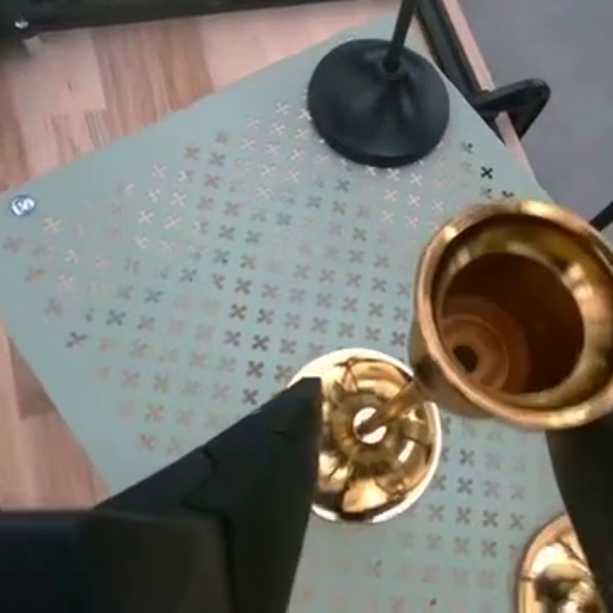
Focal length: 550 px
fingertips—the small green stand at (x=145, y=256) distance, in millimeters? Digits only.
166
